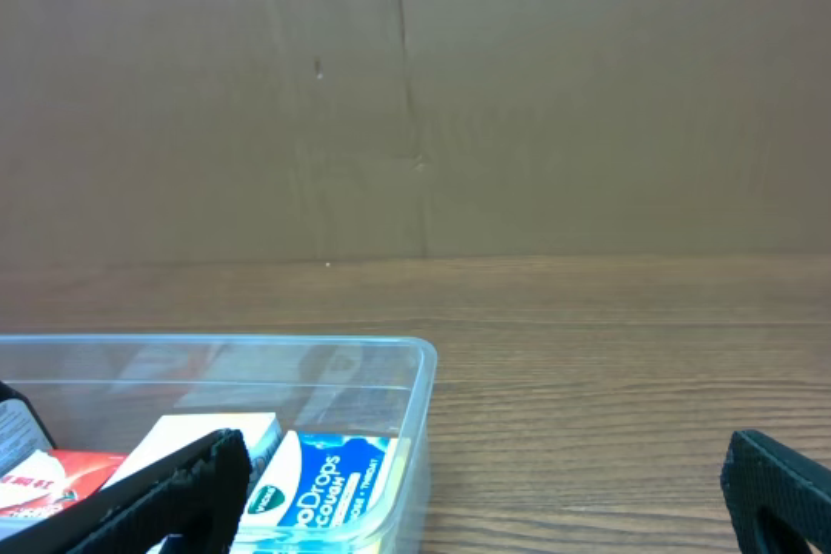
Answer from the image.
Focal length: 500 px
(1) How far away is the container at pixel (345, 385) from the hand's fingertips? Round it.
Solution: ~23 centimeters
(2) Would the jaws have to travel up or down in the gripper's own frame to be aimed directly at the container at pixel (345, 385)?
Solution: down
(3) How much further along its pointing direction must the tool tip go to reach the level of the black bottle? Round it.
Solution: ~16 centimeters
